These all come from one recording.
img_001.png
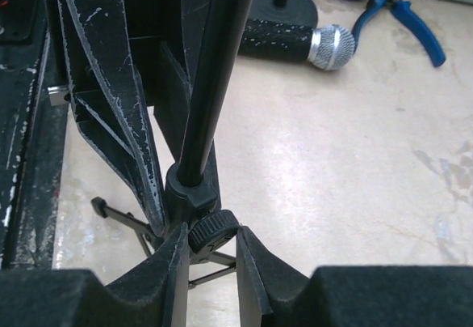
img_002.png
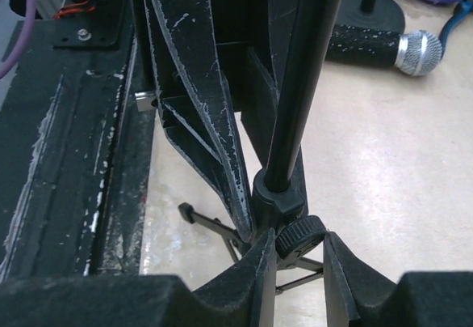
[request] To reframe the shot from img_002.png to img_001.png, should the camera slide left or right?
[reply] right
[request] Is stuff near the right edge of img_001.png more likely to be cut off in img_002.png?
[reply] yes
